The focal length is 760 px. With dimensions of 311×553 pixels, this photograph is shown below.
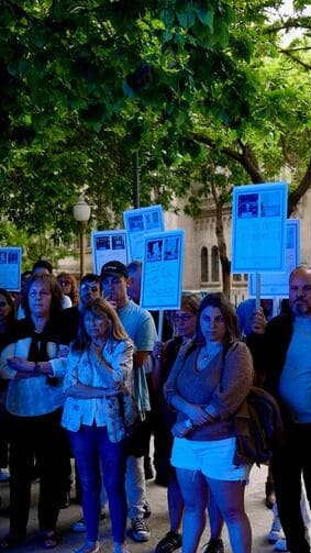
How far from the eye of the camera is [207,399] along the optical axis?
4887mm

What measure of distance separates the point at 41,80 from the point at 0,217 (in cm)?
1686

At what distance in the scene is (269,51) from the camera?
1463 cm

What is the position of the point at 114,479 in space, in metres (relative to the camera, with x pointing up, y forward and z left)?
(-1.49, 5.49, 0.30)

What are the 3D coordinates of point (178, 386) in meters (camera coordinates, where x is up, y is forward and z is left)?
(-0.74, 5.10, -0.15)

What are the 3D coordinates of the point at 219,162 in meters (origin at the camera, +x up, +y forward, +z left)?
(2.81, 19.00, -1.56)

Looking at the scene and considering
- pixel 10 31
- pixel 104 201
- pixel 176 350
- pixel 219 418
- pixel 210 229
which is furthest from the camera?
pixel 210 229

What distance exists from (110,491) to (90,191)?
1847 centimetres

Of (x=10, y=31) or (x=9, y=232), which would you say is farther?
(x=9, y=232)

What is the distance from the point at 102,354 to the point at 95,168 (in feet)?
55.1

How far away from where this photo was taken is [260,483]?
782cm

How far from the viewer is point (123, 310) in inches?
253

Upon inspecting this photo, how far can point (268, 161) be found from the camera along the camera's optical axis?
942 inches

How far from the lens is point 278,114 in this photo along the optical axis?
498 inches

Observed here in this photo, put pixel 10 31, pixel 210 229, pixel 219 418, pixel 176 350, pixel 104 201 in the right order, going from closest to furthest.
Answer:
pixel 219 418
pixel 176 350
pixel 10 31
pixel 104 201
pixel 210 229

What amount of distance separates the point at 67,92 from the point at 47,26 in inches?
24.2

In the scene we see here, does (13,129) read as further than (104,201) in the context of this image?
No

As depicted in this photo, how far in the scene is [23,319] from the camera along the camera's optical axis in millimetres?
6195

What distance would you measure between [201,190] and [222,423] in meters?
20.0

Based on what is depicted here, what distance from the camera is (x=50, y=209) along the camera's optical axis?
2178 cm

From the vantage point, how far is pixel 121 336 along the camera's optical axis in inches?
223

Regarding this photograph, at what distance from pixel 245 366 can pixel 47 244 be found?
1104 inches
